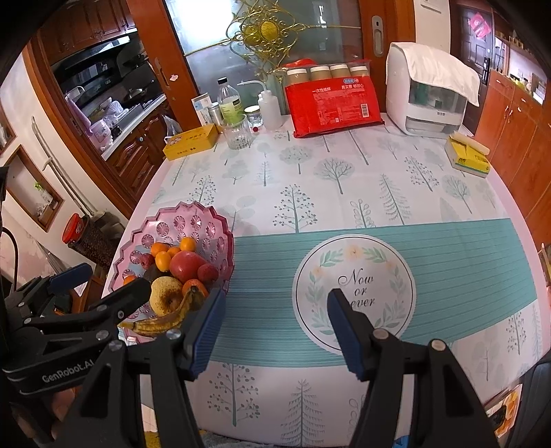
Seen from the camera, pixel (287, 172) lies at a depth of 47.7 cm.
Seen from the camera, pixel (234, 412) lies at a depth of 22.7 cm.
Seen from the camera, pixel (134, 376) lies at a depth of 6.2 cm.
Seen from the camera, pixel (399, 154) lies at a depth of 45.6 cm.
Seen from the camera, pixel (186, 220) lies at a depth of 38.8 cm.
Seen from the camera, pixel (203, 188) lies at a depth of 50.3 cm.
